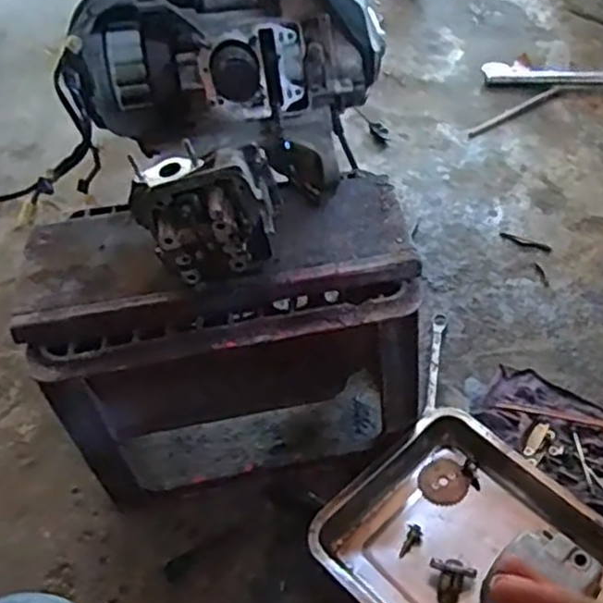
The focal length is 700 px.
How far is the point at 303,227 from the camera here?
0.826 meters

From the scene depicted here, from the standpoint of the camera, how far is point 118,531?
0.873 meters

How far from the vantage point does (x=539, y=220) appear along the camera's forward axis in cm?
120.5

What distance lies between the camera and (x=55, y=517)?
92.0 cm

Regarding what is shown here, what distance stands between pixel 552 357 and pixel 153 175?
63.4 cm

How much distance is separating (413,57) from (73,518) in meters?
1.186

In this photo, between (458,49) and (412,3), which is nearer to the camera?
(458,49)

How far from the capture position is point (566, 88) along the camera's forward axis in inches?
56.78

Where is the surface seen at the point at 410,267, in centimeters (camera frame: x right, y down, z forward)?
(11.8, -3.6, 74.4)

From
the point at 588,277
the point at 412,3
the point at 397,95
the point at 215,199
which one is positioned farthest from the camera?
the point at 412,3

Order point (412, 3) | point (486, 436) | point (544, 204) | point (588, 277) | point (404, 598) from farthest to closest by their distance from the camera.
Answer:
1. point (412, 3)
2. point (544, 204)
3. point (588, 277)
4. point (486, 436)
5. point (404, 598)

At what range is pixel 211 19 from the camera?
2.778 feet

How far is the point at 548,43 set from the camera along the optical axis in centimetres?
156.0

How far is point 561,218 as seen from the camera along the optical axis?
120.4 cm

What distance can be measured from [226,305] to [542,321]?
1.789 feet

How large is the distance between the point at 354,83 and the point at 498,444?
0.480 m

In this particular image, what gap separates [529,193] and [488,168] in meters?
0.101

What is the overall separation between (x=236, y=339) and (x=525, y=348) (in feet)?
1.624

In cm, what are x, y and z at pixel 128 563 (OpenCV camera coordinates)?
(-20.1, 31.0, 85.1)

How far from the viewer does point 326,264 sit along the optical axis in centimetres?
74.9

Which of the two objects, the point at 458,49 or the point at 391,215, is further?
the point at 458,49

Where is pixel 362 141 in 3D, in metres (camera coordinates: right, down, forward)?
(0.124, -0.318, 1.398)

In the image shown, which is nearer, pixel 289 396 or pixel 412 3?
pixel 289 396
